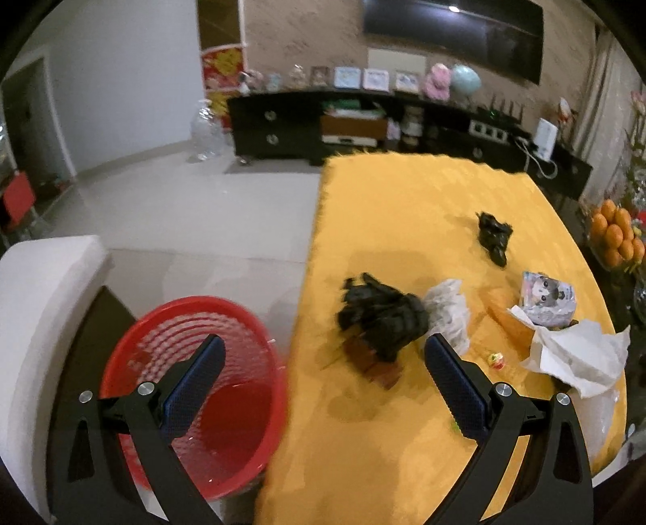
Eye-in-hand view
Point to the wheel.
Not in this picture

Find the yellow tablecloth and give the pixel.
<404, 202>

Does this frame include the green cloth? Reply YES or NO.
NO

So how far away from us is the spot at pixel <470, 320> in this picture? [meters]
0.230

What's the z-distance of the spot at pixel <244, 325> from the camera? [meters]
0.225

Find a dark TV cabinet. Give the pixel, then the depth in meters.
<291, 125>, 1.146 meters

Where in the image can you see a crumpled black bag?
<384, 319>

